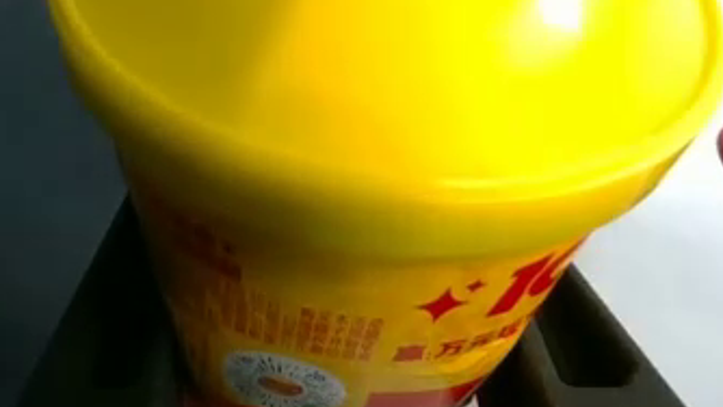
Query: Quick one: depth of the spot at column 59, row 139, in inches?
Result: 12.1
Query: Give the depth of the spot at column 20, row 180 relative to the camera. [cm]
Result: 29.0
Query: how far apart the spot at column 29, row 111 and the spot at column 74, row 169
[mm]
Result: 43
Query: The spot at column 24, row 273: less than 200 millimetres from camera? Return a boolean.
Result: false
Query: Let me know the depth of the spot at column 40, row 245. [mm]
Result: 274
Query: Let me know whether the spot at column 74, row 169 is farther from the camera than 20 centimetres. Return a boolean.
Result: true
